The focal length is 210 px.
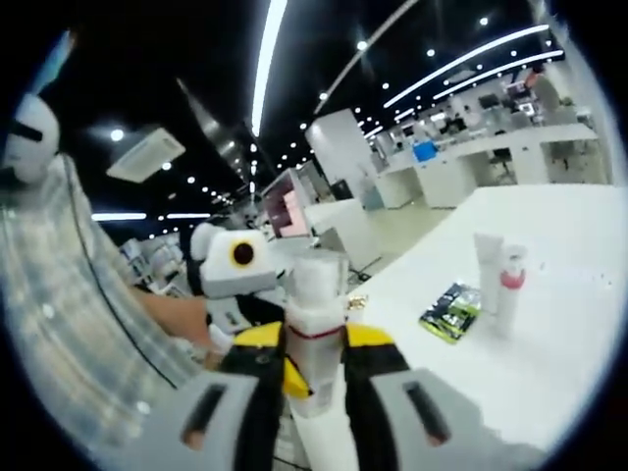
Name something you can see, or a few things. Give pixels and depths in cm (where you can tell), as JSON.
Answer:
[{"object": "table", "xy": [570, 333]}, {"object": "tube", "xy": [488, 265], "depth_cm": 22.3}]

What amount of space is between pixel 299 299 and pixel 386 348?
0.152 ft

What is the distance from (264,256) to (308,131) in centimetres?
511.0

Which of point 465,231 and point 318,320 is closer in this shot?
point 318,320

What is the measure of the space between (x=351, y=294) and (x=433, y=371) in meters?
0.374

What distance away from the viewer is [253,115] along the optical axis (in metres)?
2.742

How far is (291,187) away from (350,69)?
3587mm

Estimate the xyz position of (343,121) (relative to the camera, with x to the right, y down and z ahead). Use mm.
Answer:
(695, -2673, 4310)

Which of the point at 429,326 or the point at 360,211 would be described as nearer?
the point at 429,326

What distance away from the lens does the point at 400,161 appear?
123.92 inches

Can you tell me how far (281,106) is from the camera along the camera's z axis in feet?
10.946

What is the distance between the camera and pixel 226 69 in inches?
66.29

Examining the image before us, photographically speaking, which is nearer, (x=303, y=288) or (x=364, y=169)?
(x=303, y=288)

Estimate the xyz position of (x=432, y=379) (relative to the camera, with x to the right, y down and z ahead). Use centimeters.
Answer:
(4.3, 5.3, 5.1)

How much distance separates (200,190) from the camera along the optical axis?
4.675 m

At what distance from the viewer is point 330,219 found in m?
2.022

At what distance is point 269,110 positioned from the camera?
3.293m

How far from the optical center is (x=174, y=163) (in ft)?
9.777
